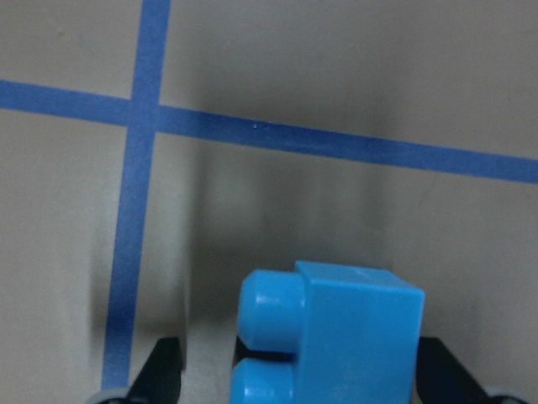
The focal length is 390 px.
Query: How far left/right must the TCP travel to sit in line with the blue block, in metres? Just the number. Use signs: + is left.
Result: -0.012
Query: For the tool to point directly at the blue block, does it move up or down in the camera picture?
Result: up
